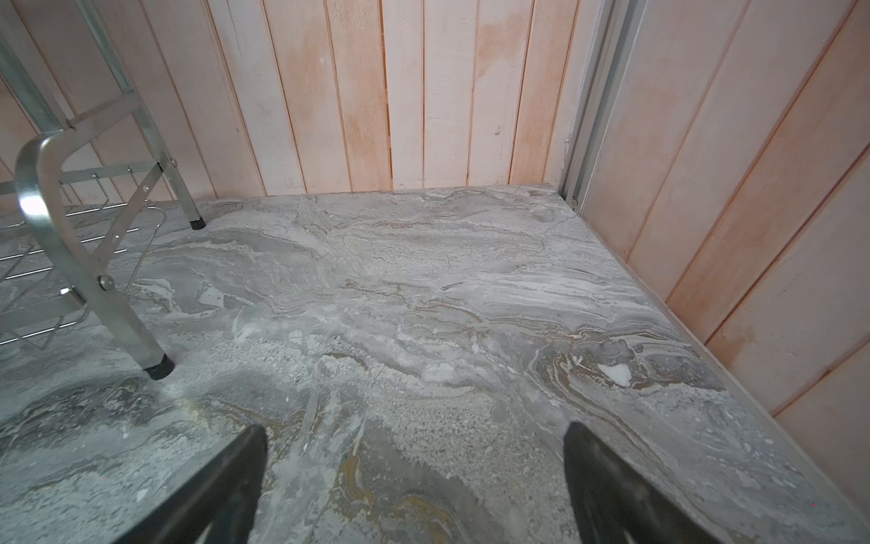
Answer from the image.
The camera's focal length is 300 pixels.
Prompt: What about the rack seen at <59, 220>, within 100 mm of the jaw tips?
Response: No.

